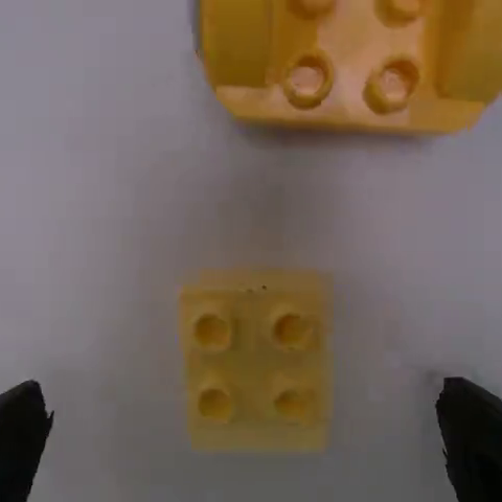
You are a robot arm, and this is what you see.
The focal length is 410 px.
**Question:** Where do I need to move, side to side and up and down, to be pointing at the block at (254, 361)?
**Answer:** Right: 0.2 cm; up: 1.1 cm

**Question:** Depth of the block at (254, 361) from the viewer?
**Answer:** 9.2 cm

